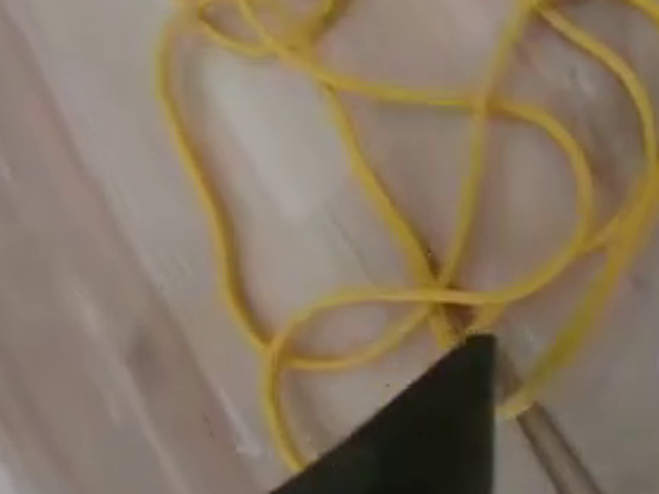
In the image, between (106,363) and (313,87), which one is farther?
(106,363)

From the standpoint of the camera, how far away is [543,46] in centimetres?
11.8

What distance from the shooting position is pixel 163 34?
14.7 centimetres

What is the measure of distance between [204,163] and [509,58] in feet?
0.192

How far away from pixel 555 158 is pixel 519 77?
14 mm

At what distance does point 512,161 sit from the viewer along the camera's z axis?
0.122 meters

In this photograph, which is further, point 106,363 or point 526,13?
point 106,363

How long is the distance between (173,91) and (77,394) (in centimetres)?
6.3

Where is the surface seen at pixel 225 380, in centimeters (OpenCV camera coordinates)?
(-1.8, 2.4, 15.0)

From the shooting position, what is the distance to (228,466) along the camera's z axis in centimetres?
15.2

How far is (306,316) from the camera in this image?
0.141m

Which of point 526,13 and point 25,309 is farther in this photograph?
point 25,309

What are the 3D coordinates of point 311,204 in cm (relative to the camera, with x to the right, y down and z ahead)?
(-0.3, -0.8, 13.8)

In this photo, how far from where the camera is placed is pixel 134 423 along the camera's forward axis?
16.0 centimetres

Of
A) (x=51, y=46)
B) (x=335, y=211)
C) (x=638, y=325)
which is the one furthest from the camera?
(x=51, y=46)

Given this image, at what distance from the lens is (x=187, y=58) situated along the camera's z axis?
0.146m

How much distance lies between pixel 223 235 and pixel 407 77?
0.044 metres

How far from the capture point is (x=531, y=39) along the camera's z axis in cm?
11.8

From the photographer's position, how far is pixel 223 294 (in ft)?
0.479

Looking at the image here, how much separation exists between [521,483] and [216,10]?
0.319ft

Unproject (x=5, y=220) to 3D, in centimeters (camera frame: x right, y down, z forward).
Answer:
(-6.1, -0.5, 16.7)

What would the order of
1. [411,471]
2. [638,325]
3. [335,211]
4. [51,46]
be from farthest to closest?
[51,46], [335,211], [638,325], [411,471]
